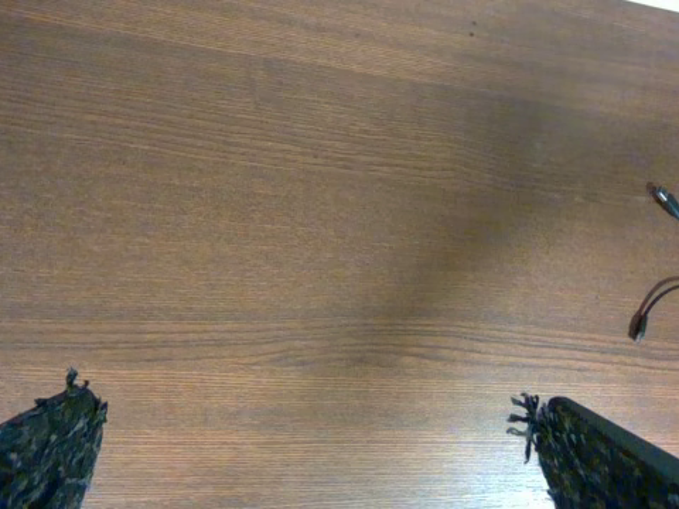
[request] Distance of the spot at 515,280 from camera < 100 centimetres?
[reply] yes
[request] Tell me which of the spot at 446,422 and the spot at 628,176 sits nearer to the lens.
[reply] the spot at 446,422
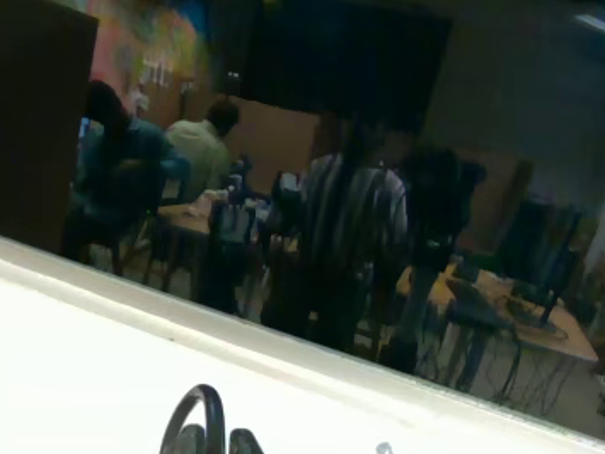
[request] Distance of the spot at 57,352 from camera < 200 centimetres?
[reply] yes
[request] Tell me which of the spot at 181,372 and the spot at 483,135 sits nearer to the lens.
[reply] the spot at 181,372
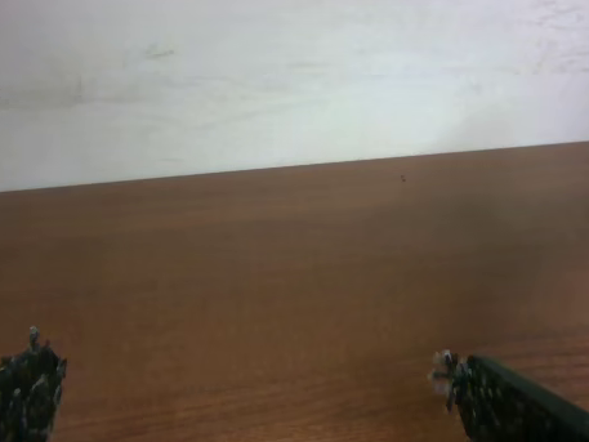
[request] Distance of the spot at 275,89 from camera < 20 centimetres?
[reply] no
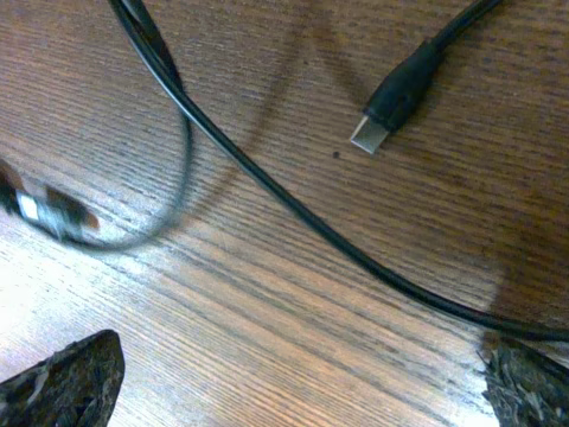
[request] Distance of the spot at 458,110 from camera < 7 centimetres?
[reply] no
